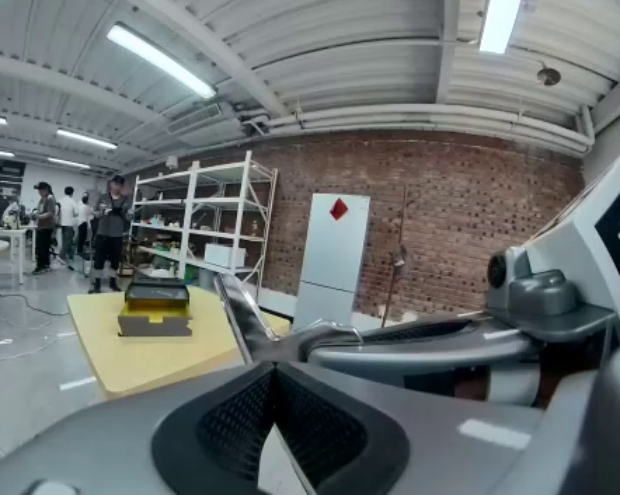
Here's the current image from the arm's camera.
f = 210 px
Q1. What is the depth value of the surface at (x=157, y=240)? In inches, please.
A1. 224.5 inches

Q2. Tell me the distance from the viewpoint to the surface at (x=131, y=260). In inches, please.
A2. 230.1 inches

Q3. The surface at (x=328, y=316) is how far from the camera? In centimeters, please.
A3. 328.7 centimeters

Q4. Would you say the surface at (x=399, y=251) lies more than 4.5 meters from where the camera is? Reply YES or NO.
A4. NO

